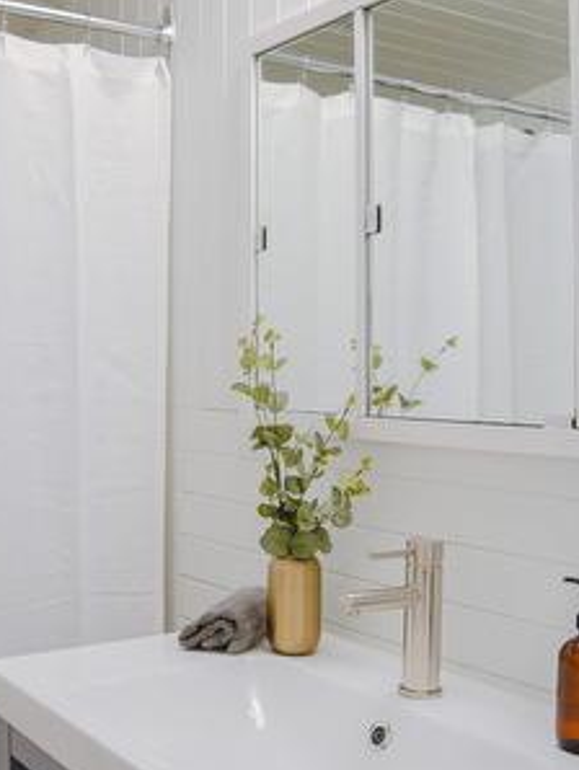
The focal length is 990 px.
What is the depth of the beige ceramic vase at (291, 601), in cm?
149.0
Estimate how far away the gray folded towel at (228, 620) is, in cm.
154.1
